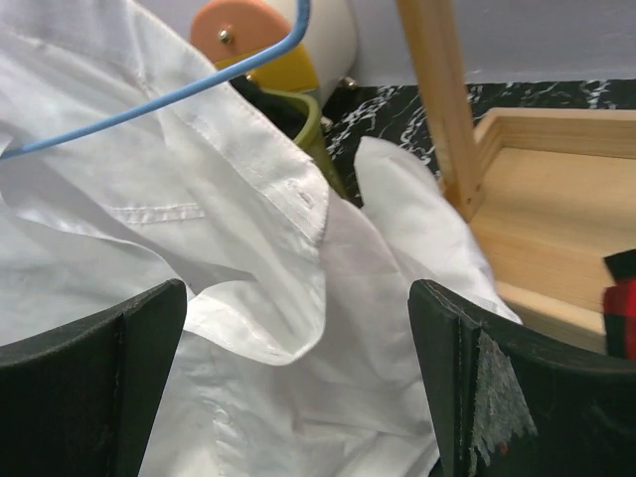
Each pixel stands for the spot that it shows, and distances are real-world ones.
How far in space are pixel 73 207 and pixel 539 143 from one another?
1.488 ft

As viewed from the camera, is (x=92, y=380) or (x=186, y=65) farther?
(x=186, y=65)

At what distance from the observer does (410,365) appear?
0.26 m

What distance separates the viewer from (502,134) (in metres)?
0.46

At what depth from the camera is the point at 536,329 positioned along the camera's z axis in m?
0.30

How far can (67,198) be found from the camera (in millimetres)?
211

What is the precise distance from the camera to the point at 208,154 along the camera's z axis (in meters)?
0.20

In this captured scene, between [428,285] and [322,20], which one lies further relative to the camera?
[322,20]

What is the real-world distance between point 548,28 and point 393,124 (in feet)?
0.77

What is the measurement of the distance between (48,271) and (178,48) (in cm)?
15.8

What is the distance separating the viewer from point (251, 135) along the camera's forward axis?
17.1 centimetres

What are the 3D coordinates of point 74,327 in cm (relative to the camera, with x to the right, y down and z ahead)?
(-5.9, 2.0, 9.3)

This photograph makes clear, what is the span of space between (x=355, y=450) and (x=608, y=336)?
0.605 feet

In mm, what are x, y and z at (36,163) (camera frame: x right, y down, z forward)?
(-149, -41, 203)

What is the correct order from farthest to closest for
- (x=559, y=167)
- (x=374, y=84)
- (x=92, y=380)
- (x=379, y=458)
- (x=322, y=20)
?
1. (x=374, y=84)
2. (x=322, y=20)
3. (x=559, y=167)
4. (x=379, y=458)
5. (x=92, y=380)

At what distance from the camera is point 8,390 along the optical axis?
6.4 centimetres

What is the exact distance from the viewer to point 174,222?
0.21 metres

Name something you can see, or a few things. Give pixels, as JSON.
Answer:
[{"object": "shirt", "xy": [248, 298]}, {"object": "olive bin", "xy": [298, 123]}]
